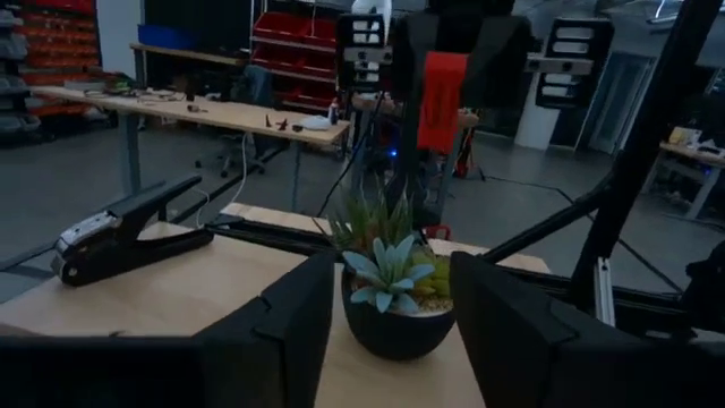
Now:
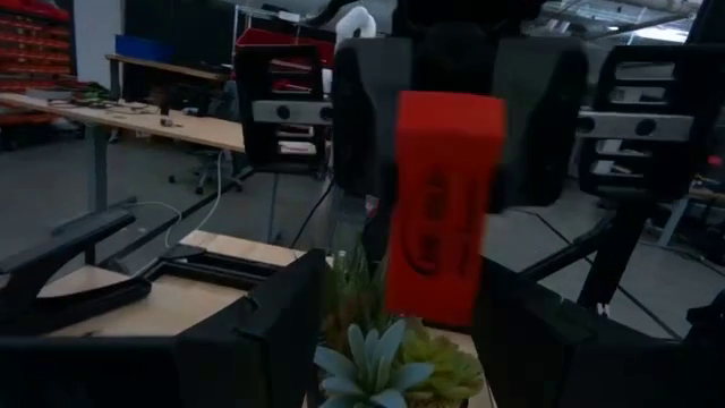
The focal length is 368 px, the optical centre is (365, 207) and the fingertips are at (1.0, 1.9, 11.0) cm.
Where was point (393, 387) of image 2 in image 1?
[407, 277]
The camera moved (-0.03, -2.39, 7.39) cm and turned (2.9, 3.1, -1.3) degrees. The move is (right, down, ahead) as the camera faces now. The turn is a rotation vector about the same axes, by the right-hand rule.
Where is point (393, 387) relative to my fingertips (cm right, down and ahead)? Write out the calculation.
Same point in image 1: (407, 277)
Lens distortion: small
With the camera's turn undone = (407, 277) rotated by (-2.9, -3.1, 1.3) degrees = (385, 297)
Shift in y = 297 - 387 = -90 px
Pixels from centre = 297 - 207 = 90 px
Depth = (focal length · move down - pixels from centre · move ahead) / shift = (368 · (-2.39) - 90 · 7.39) / (-90) = (-879.52 - 665.1) / (-90) = -1544.62 / (-90) = 17.2 cm
Right of the camera = (x - centre x) · depth / focal length = (393 - 365) · 17.2 / 368 = 1.3 cm
Down from the camera = (y - centre y) · depth / focal length = (387 - 207) · 17.2 / 368 = 8.4 cm
From the fingertips = (right, down, depth) - fingertips = (1.3, 8.4, 17.2) - (1.0, 1.9, 11.0) = (0.3, 6.5, 6.2) cm
Between the fingers? no
